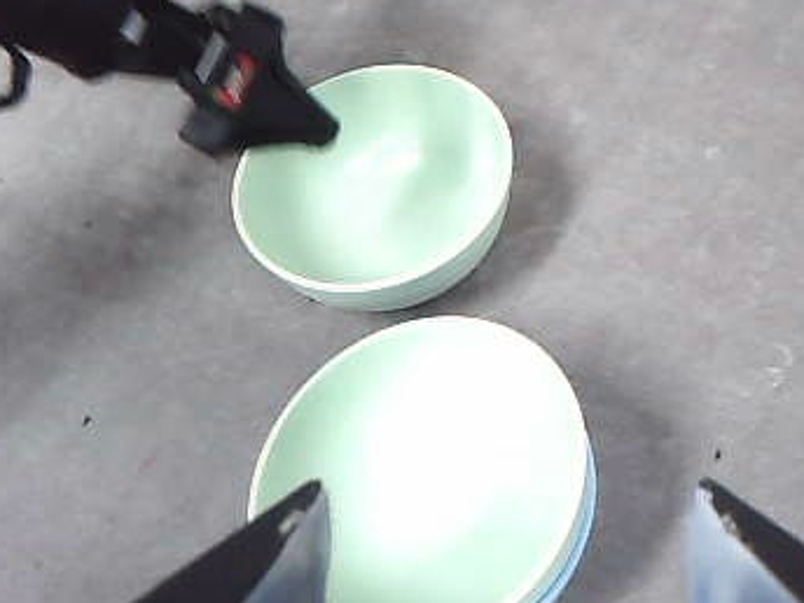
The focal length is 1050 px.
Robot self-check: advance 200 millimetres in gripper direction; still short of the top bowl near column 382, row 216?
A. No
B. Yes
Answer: B
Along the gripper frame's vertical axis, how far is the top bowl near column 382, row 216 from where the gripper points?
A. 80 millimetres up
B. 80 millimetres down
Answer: B
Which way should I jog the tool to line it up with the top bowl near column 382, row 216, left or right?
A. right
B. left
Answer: B
